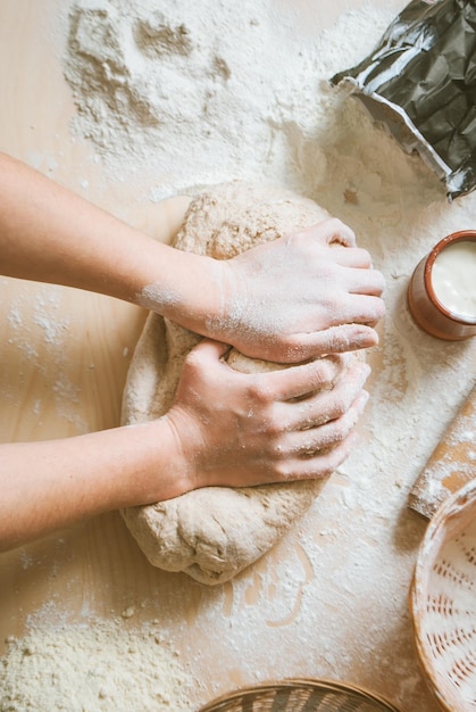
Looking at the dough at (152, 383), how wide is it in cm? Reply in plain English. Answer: Somewhere near 17.3 cm.
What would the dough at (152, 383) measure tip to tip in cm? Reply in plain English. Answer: It measures roughly 32.0 cm.
